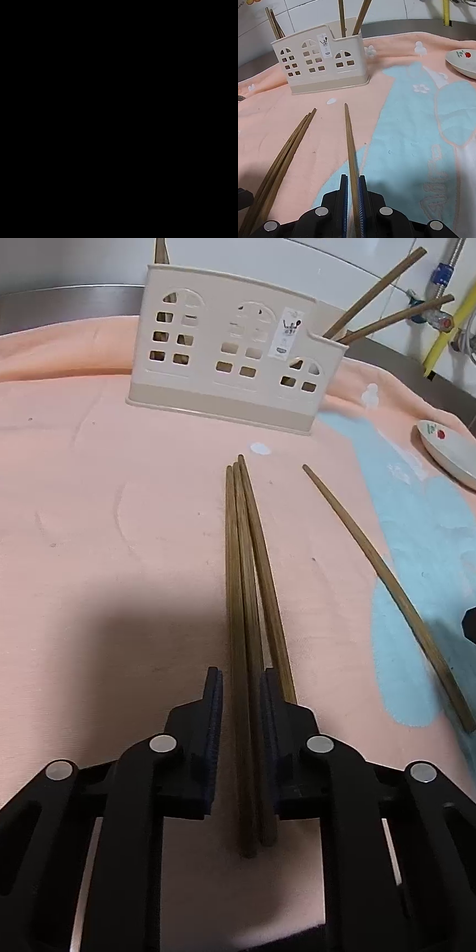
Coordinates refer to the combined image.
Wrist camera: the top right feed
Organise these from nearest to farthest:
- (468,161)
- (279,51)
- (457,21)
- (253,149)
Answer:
(468,161), (253,149), (279,51), (457,21)

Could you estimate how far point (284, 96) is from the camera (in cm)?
38.9

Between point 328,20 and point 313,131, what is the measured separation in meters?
0.350

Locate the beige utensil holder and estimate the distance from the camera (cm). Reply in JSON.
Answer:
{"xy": [322, 61], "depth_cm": 31.6}

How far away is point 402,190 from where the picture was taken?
0.475ft

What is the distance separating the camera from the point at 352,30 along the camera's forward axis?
316 millimetres

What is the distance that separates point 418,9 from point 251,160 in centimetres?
54.9

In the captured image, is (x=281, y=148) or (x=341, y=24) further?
(x=341, y=24)

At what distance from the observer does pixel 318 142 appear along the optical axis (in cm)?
22.5

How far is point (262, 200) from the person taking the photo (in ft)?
0.513

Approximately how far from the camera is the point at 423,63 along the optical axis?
39.8 centimetres

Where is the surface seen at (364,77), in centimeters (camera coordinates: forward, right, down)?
(33.6, 1.6, -8.8)

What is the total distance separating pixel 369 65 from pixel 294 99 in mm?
219

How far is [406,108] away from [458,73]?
202 mm

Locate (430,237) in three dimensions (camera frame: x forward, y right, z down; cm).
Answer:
(5.4, 3.4, 5.2)

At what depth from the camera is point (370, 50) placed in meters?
0.435

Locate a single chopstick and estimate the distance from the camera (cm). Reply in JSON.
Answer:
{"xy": [351, 149], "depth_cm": 20.2}

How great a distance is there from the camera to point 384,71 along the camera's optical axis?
38.5cm

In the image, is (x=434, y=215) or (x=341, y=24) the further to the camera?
(x=341, y=24)
